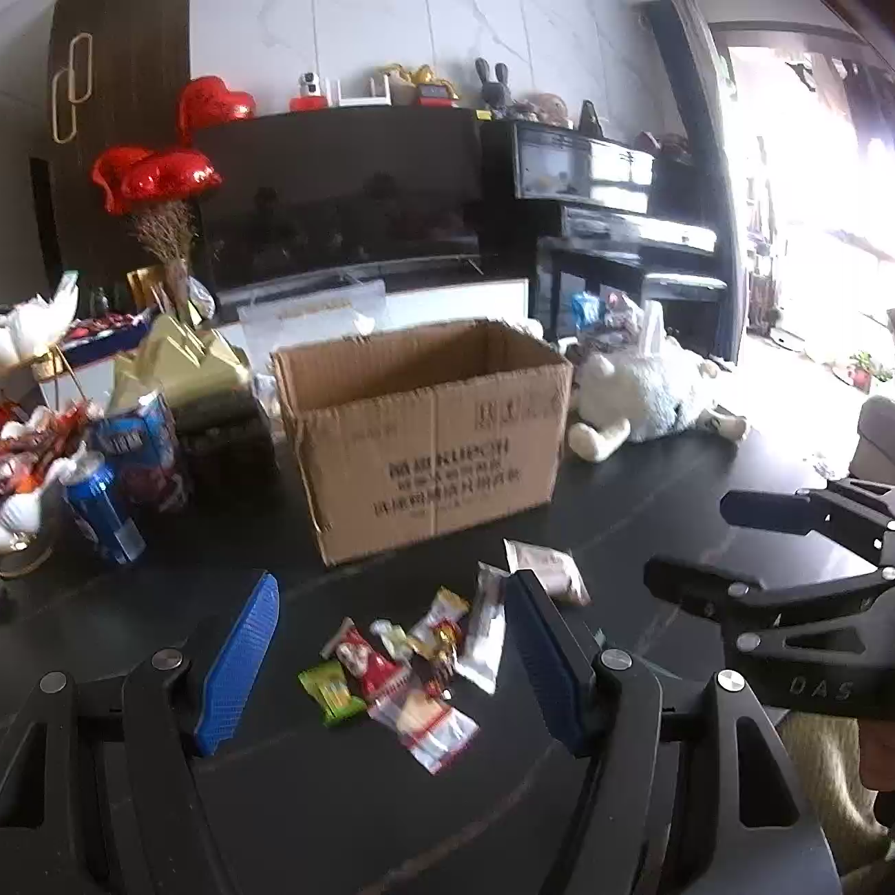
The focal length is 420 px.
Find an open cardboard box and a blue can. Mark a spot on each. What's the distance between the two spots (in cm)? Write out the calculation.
Open cardboard box: pixel (423, 441), depth ≈ 31.5 cm
Blue can: pixel (103, 510), depth ≈ 33.1 cm
Difference in the image plane ≈ 30.1 cm
Depth difference = 33.1 − 31.5 = 1.6 cm
Straight-line distance = √(difference in the image plane² + depth difference²) = √(30.1² + 1.6²) = 30.1 cm
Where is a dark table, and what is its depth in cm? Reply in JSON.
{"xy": [272, 813], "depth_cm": 18.9}
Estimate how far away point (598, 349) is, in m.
0.614
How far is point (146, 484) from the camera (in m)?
0.406
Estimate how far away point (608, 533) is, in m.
0.364
